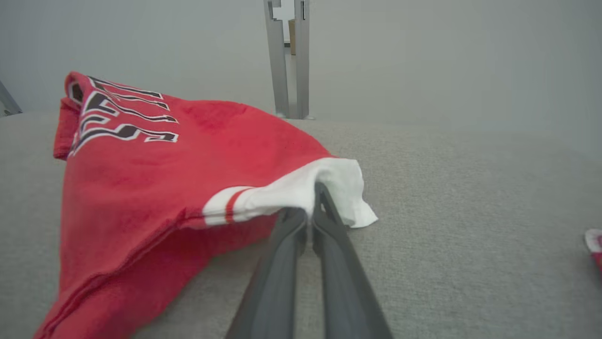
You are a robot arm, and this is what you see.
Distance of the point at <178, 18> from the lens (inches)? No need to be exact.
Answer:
22 in
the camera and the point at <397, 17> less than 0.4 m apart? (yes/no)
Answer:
No
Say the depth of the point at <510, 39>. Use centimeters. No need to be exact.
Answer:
48 cm
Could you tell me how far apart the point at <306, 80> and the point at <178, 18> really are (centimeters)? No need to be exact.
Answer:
34 cm
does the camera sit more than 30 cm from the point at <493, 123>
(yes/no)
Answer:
Yes
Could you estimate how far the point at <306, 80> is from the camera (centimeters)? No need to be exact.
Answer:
59 cm
